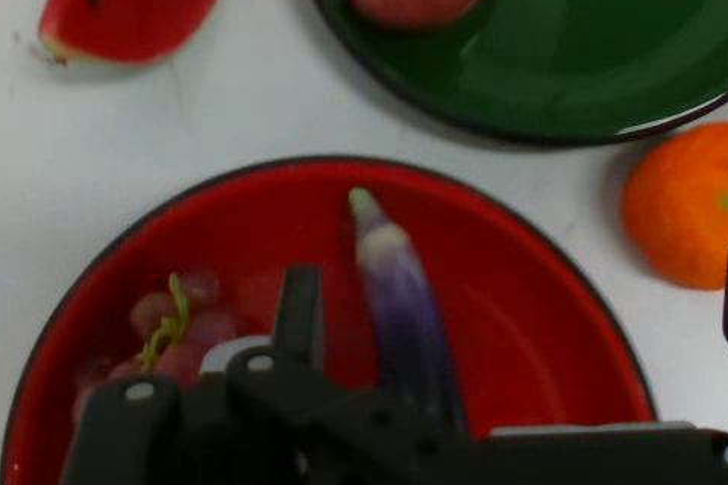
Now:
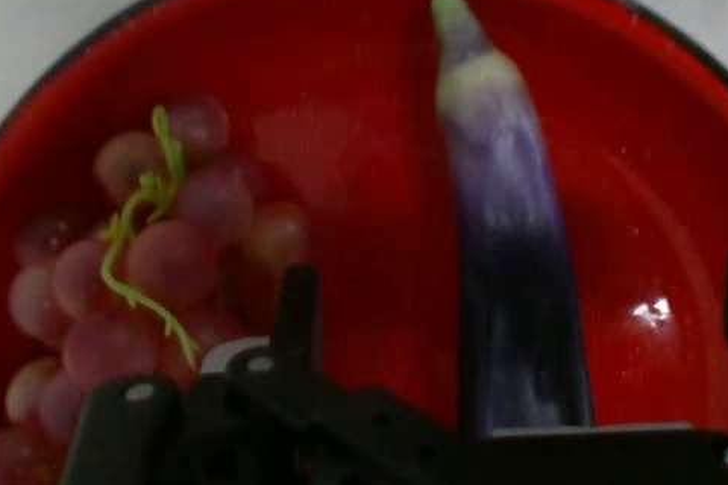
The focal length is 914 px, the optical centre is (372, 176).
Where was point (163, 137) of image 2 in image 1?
[175, 292]
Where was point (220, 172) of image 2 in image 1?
[215, 313]
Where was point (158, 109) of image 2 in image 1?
[173, 275]
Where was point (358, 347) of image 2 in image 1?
hidden
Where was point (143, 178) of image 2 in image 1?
[163, 319]
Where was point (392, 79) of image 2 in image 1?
[329, 248]
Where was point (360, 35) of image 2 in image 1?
[305, 220]
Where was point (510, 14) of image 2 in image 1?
[398, 200]
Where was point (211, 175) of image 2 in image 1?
[209, 315]
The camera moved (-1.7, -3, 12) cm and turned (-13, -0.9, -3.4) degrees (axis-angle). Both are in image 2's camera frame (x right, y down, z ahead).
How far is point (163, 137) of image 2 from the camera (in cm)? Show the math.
Same point in image 1: (175, 292)
Lens distortion: small
With the camera's turn undone = (175, 292) rotated by (13, 0.9, 3.4) degrees = (190, 72)
Disparity in y = 72 - 137 = -65 px
Pixels from centre = 72 - 176 = -104 px
Depth = (focal length * move down - pixels from centre * move ahead) / disparity = (914 * (-3) - (-104) * 12) / (-65) = (-2742 - (-1248)) / (-65) = -1494 / (-65) = 23.0 cm
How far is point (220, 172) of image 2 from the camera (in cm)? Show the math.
Same point in image 1: (215, 313)
Lens distortion: small
With the camera's turn undone = (215, 313) rotated by (13, 0.9, 3.4) degrees = (229, 95)
Disparity in y = 95 - 172 = -77 px
Pixels from centre = 95 - 176 = -81 px
Depth = (focal length * move down - pixels from centre * move ahead) / disparity = (914 * (-3) - (-81) * 12) / (-77) = (-2742 - (-972)) / (-77) = -1770 / (-77) = 23.0 cm
